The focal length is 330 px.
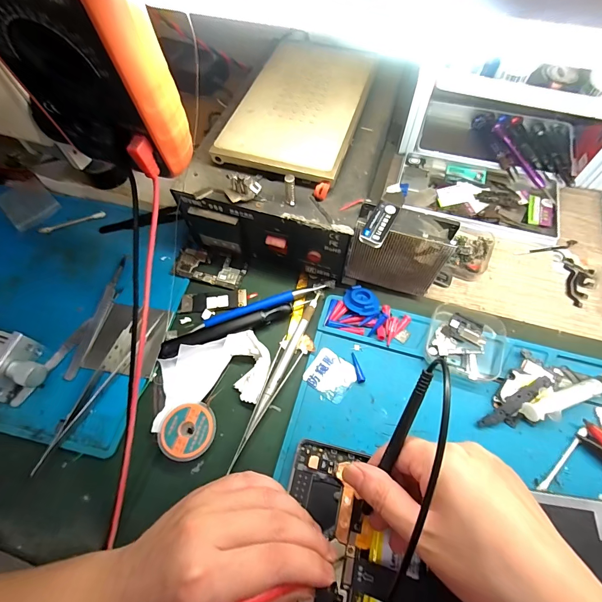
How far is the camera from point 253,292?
33.7cm

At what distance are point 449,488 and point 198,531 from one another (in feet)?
0.469

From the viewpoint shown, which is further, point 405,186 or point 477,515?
point 405,186

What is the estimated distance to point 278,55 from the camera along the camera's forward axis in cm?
33.9

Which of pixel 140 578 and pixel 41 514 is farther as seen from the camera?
pixel 41 514

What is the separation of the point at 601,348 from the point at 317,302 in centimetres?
26.1

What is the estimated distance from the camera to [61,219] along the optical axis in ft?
1.238

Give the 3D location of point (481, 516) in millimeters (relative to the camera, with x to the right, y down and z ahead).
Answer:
(92, 110, 169)

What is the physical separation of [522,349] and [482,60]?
29.1 centimetres

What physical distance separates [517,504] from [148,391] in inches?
10.86

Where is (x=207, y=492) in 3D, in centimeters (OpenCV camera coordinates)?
(-6.2, 12.7, 22.2)

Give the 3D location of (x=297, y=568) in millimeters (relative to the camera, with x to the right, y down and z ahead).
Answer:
(-2, 156, 194)

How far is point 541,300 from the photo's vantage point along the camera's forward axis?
32.8cm

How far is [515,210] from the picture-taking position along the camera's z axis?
1.226 feet

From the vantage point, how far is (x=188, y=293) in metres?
0.337

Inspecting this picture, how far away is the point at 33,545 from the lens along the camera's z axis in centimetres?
24.3

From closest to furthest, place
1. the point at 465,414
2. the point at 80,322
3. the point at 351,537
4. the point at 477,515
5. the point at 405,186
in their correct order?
the point at 477,515 → the point at 351,537 → the point at 465,414 → the point at 80,322 → the point at 405,186

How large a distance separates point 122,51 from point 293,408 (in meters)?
0.256

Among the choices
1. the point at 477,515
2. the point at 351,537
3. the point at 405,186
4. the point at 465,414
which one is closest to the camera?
the point at 477,515

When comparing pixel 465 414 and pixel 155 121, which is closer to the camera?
pixel 155 121

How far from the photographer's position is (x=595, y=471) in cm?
25.6

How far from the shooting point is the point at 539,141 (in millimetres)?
412

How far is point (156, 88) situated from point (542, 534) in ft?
1.001
